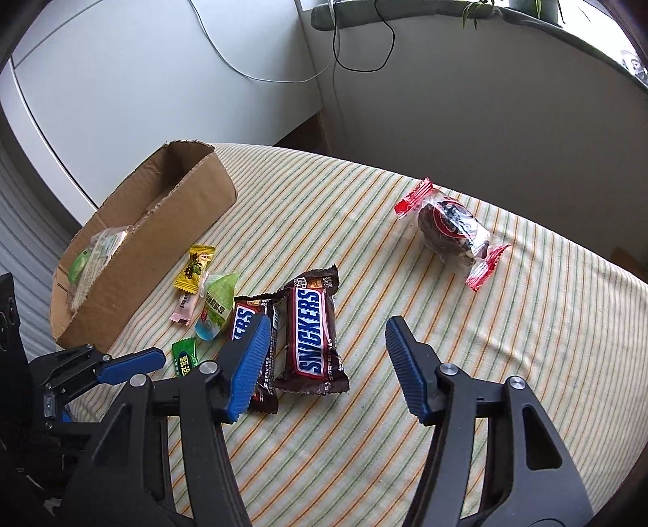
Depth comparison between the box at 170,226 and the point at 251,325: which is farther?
the box at 170,226
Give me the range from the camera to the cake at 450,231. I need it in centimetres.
about 14.2 cm
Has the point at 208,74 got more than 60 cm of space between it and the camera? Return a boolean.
false
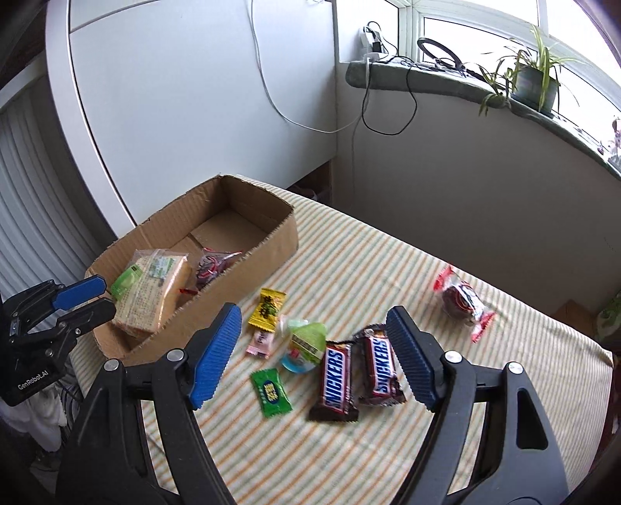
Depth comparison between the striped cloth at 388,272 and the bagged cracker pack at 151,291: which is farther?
the striped cloth
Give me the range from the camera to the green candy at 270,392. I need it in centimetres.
about 18.0 cm
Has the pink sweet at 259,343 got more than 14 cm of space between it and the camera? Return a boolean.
true
